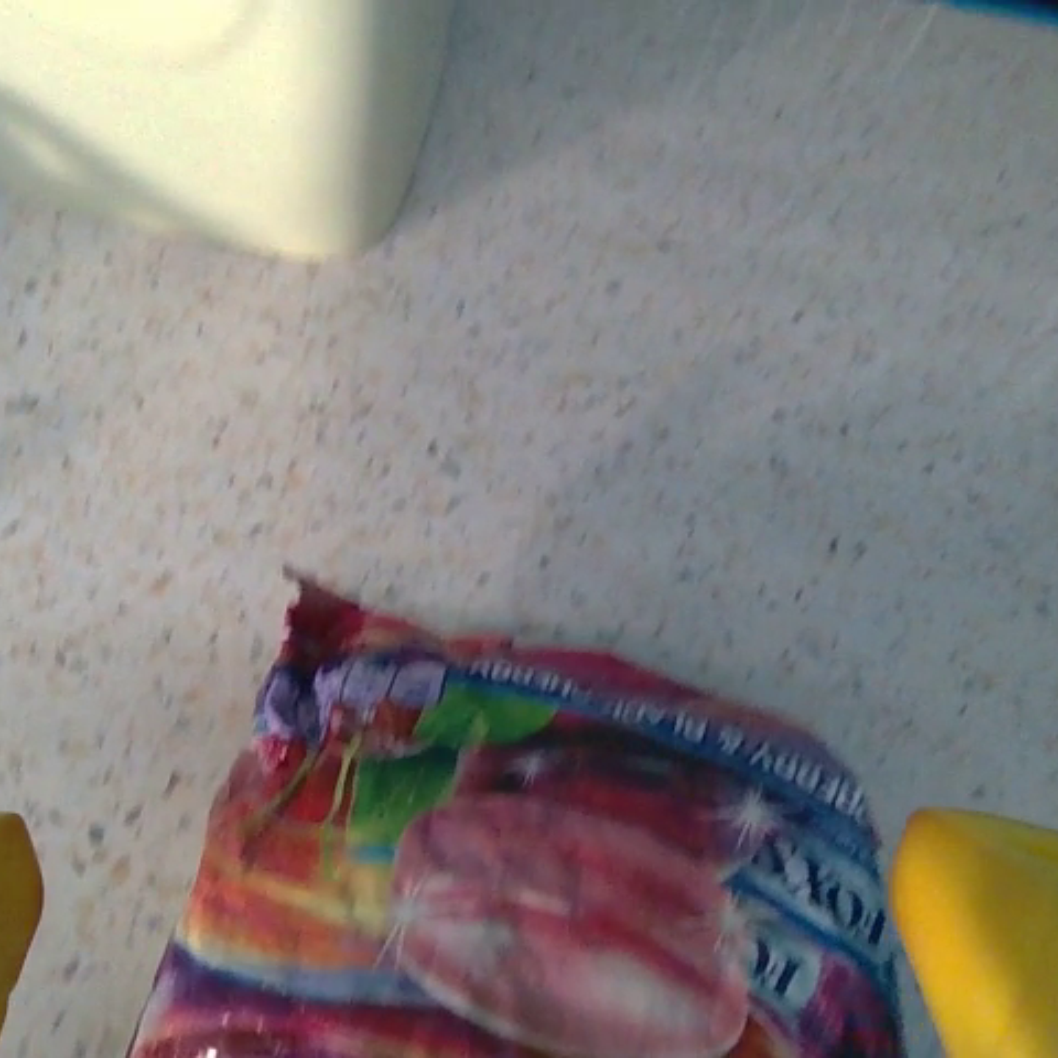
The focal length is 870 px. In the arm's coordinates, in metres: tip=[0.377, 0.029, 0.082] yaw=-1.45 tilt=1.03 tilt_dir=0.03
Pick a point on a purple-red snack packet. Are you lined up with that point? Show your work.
Purple-red snack packet: pixel (558, 860)
Going straight down, the gripper lands at: (434, 904)
Gap right in the image ≈ 0.018 m
Gap up in the image ≈ 0.006 m
Image right, in the arm's axes = (cos(yaw), sin(yaw)) = (cos(-1.45), sin(-1.45)) = (0.121, -0.993)
Image up, in the arm's axes = (-sin(yaw), cos(yaw)) = (0.993, 0.121)
Move = gap right × image right + gap up × image up = 0.018 × (0.121, -0.993) + 0.006 × (0.993, 0.121) = (0.008, -0.017) m
Goal = tip + move = (0.377, 0.029) + (0.008, -0.017) = (0.385, 0.012) m
Distance to move = √(0.008² + (-0.017)²) = 0.019 m
Lined up (within 0.02 m)? 0.019 < 0.02, so yes
